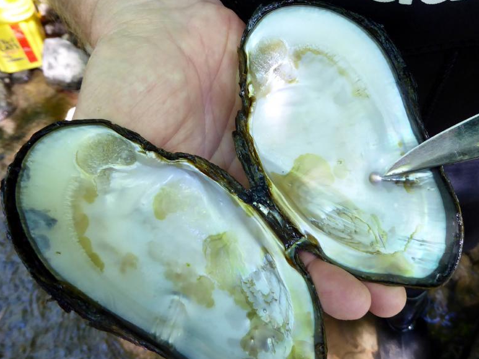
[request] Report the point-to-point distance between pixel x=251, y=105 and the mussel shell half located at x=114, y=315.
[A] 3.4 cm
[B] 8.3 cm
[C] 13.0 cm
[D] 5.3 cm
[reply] [B] 8.3 cm
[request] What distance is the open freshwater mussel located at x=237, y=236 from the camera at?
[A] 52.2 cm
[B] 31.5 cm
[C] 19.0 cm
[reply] [C] 19.0 cm
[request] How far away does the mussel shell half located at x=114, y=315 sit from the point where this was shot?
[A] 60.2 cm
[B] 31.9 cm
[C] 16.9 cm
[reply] [C] 16.9 cm
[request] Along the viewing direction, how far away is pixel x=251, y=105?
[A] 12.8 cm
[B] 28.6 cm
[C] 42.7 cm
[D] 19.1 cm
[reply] [D] 19.1 cm
